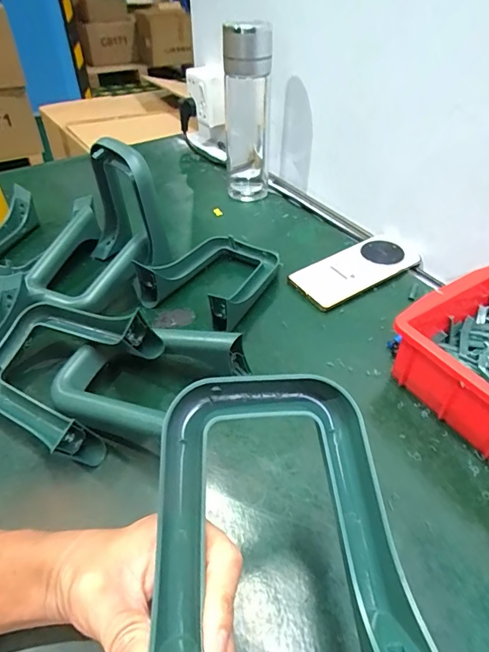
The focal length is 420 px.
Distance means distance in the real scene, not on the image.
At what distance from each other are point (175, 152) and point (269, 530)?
772mm

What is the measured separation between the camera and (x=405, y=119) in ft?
1.76

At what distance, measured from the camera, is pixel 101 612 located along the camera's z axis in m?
0.20

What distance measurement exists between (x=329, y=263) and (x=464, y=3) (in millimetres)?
343

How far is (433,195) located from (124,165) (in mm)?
370

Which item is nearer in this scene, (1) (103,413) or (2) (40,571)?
(2) (40,571)

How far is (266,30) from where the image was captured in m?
0.55

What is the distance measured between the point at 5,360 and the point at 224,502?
255 mm

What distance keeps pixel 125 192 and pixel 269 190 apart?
29.5 cm

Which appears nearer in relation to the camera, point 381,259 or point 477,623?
point 477,623

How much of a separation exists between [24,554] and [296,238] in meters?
0.49

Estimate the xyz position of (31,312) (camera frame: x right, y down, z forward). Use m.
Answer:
(-0.217, -0.013, 0.428)

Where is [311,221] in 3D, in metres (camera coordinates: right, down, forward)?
(0.103, -0.160, 0.645)

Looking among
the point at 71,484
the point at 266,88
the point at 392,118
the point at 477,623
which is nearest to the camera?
the point at 477,623

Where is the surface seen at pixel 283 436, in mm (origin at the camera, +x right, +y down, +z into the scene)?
(35, 98, 372)

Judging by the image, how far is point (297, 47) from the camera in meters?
0.61

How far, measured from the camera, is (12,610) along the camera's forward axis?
243 mm

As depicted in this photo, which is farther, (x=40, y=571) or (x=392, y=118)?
(x=392, y=118)

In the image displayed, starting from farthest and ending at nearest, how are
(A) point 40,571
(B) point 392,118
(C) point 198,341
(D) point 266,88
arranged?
(D) point 266,88
(B) point 392,118
(C) point 198,341
(A) point 40,571

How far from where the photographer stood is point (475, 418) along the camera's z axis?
35.0 centimetres

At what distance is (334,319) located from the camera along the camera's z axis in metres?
0.49

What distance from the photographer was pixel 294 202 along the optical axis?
69.3 cm

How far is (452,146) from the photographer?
1.589 feet
